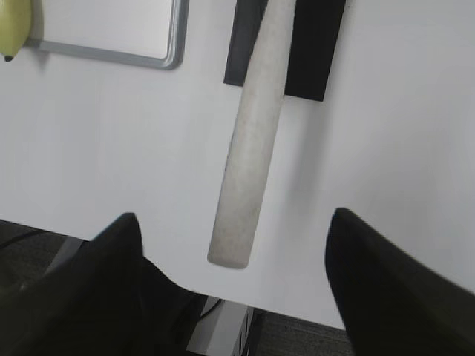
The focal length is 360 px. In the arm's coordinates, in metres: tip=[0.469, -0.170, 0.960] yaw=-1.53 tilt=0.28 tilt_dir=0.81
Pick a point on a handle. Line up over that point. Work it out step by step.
Handle: at (248, 170)
Where the gripper would land: (247, 210)
Offset right in the image ≈ 0.000 m
Offset up in the image ≈ 0.017 m
Image right, in the arm's axes = (cos(yaw), sin(yaw)) = (cos(-1.53), sin(-1.53)) = (0.041, -0.999)
Image up, in the arm's axes = (-sin(yaw), cos(yaw)) = (0.999, 0.041)
Move = offset right · image right + offset up · image up = 0.000 · (0.041, -0.999) + 0.017 · (0.999, 0.041) = (0.017, 0.001) m
Target = tip + move = (0.469, -0.170) + (0.017, 0.001) = (0.486, -0.169) m
Distance to move = √(0.017² + 0.001²) = 0.017 m
Lined up to begin with (within 0.02 m)? 0.017 < 0.02, so yes
